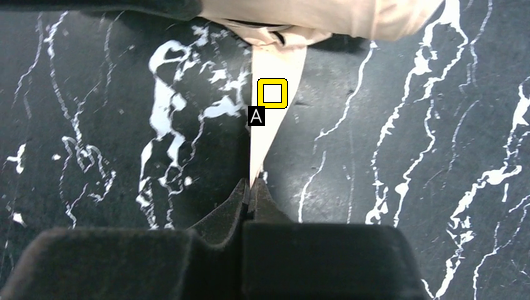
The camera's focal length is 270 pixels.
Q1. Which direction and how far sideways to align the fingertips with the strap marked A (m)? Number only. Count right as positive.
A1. 0.012

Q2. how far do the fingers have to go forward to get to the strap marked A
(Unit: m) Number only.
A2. 0.034

